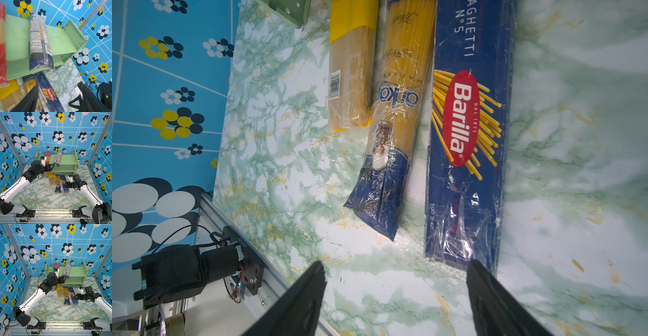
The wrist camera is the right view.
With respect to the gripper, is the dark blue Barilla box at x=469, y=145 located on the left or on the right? Should be right.
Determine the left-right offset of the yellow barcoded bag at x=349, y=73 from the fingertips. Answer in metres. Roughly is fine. That's 0.06 m to the left.
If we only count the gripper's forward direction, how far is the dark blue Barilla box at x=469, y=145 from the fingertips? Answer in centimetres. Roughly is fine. 10 cm along the approach axis.
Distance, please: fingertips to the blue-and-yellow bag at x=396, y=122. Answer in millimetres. Around 155 mm, I'd say.
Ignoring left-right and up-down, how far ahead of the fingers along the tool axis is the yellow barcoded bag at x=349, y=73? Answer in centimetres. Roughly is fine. I'd say 21 cm.
